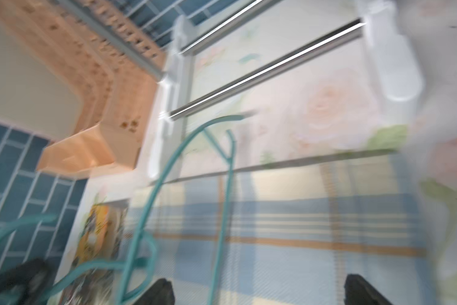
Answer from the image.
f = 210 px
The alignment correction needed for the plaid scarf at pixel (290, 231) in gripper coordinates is 4.0 centimeters right and 7.3 centimeters down.
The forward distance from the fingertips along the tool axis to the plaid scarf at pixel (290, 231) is 11.2 centimeters.
